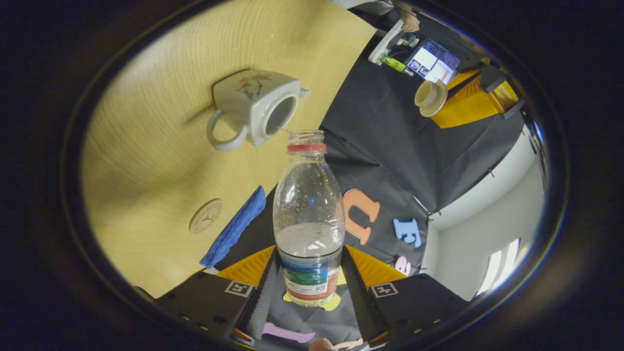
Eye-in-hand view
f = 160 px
Can you see whether the surface at (371,164) or the white teapot at (254,109) is farther from the camera?
The surface at (371,164) is the farther one.
Tell me how far into the scene the surface at (420,251) sits, measured from the camera.
Depth: 103.1 cm.
Tell me which of the surface at (235,258) and the surface at (354,174) sits nearer to the lens.
The nearer one is the surface at (235,258).
Can you tell me whether the surface at (391,163) or the surface at (200,99) is closer to the camera?
The nearer one is the surface at (200,99).
In this picture, how far from the camera is the surface at (321,214)?
About 10.2 cm.
I'd like to know the distance between the white teapot at (254,109) and the surface at (420,251).
Roughly 161.0 cm in a straight line.
